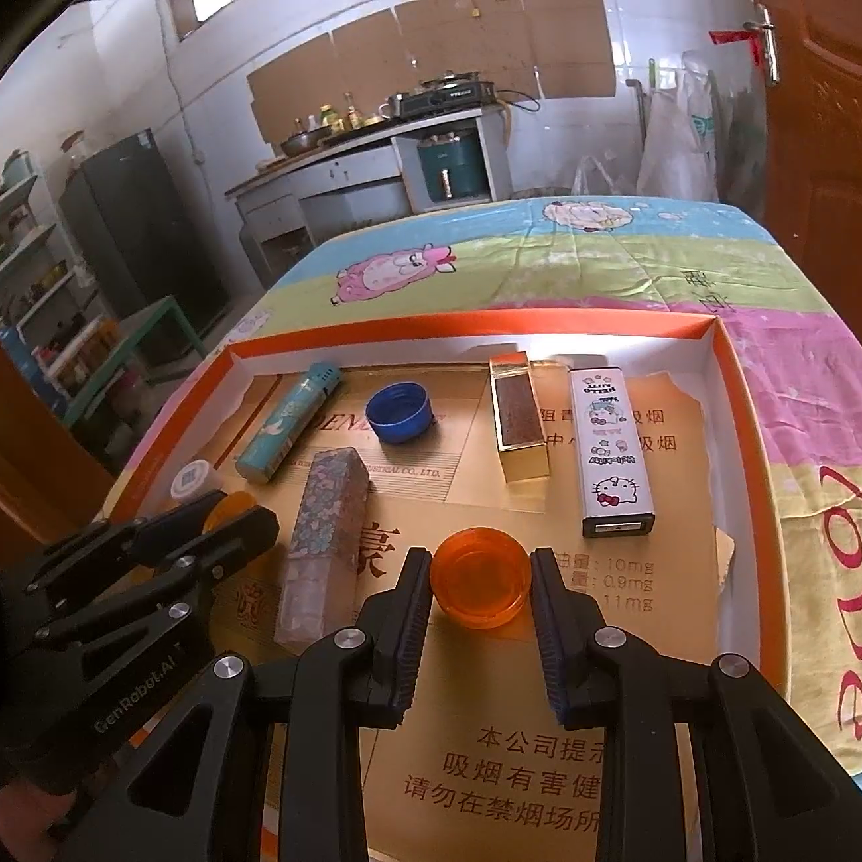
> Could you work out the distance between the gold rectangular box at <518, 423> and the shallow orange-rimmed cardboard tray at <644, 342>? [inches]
3.0 inches
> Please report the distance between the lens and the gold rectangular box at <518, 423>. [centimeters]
15.2 centimeters
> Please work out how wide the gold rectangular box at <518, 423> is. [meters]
0.017 meters
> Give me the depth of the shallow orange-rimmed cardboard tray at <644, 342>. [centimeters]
17.3 centimeters
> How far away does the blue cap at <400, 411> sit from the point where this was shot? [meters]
0.189 meters
